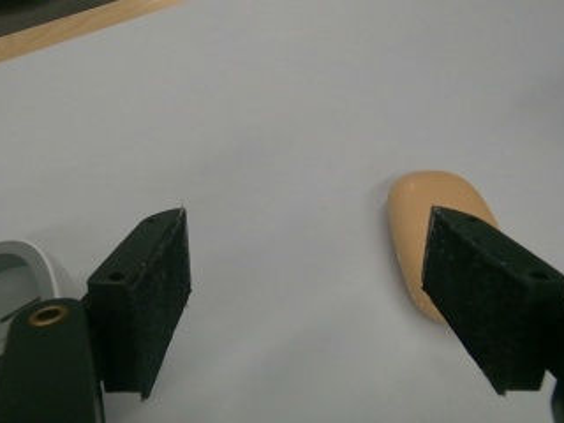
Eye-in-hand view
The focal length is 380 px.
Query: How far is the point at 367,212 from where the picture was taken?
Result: 23.5 centimetres
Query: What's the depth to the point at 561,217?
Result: 23.6 centimetres
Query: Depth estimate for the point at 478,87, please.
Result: 30.2 centimetres
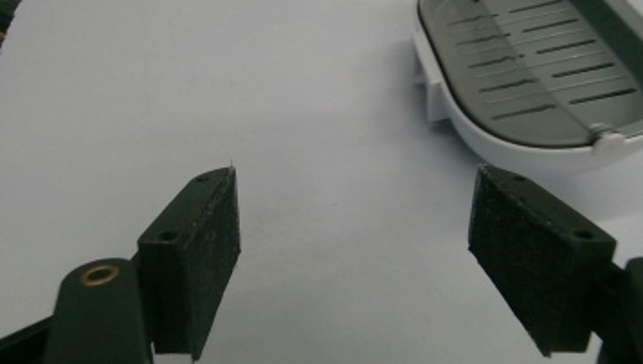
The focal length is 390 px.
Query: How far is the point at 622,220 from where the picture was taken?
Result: 17.3 centimetres
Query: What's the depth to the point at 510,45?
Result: 18.2 centimetres
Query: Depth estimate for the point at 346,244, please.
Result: 15.6 centimetres
